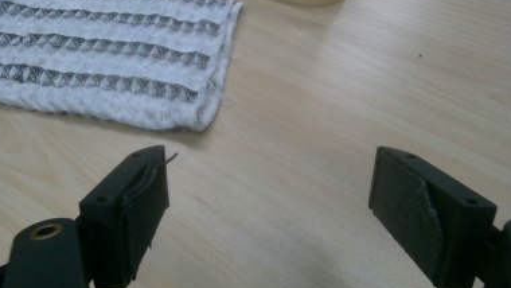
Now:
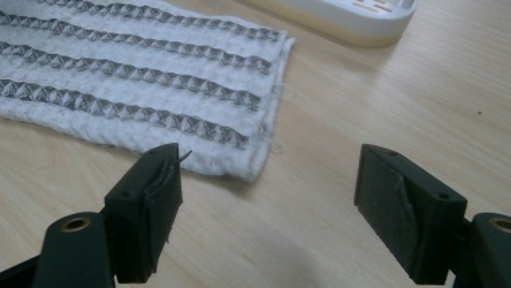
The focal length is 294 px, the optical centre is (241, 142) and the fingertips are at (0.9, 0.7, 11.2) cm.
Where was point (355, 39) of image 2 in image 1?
out of view
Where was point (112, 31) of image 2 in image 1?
[60, 8]
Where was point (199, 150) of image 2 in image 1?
[149, 107]
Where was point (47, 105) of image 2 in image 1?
out of view
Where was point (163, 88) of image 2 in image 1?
[113, 55]
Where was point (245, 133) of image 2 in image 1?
[194, 88]
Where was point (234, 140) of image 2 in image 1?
[184, 95]
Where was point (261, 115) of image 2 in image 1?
[210, 71]
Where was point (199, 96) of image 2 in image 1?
[149, 59]
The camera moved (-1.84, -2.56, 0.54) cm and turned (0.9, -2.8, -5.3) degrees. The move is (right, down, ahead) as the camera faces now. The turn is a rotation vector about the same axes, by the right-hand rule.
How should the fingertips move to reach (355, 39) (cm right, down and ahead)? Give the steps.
Same point in image 1: out of view, so can't triangulate
Depth by eye ≈ 22.8 cm
Right of the camera = (x - centre x) · depth / focal length = (355 - 241) · 22.8 / 294 = 8.8 cm
Down from the camera = (y - centre y) · depth / focal length = (39 - 142) · 22.8 / 294 = -8.0 cm
From the fingertips = (right, down, depth) - fingertips = (8.8, -8.0, 22.8) - (0.9, 0.7, 11.2) = (7.9, -8.7, 11.6) cm
Between the fingers? no
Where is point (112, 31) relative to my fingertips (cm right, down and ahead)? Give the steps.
Same point in image 1: (60, 8)
Lens distortion: small
Without the rotation = (60, 8) rotated by (-0.9, 2.8, 5.3) degrees = (93, 2)
Shift in y = 2 - 31 = -29 px
Pixels from centre = 2 - 142 = -140 px
Depth = (focal length · move down - pixels from centre · move ahead) / shift = (294 · (-2.56) - (-140) · 0.54) / (-29) = (-752.64 - (-75.6)) / (-29) = -677.04 / (-29) = 23.3 cm
Right of the camera ≈ -10.4 cm
Down from the camera ≈ -8.9 cm
From the fingertips = (right, down, depth) - fingertips = (-10.4, -8.9, 23.3) - (0.9, 0.7, 11.2) = (-11.3, -9.6, 12.1) cm
Between the fingers? no
